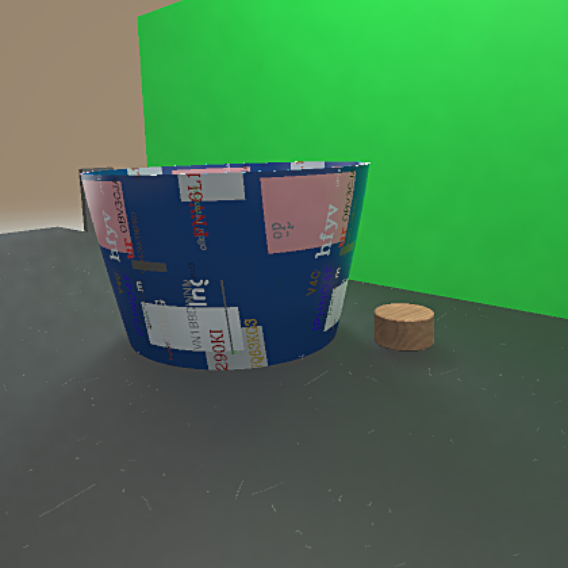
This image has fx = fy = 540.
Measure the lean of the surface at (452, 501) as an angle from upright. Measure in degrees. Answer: 90 deg
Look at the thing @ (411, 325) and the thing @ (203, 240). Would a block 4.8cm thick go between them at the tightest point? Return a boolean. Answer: false
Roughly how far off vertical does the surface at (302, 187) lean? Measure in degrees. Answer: 8 deg
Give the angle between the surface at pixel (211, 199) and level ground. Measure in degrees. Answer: 82 deg
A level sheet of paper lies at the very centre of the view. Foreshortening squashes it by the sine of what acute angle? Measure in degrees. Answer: 14 deg
